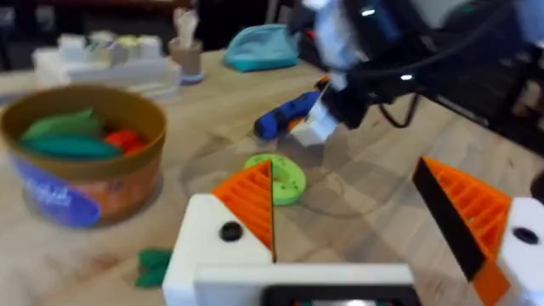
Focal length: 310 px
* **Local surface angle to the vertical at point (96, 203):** 7 degrees
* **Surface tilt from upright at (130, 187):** 6 degrees
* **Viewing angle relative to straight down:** 55 degrees
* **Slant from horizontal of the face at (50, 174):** 83 degrees
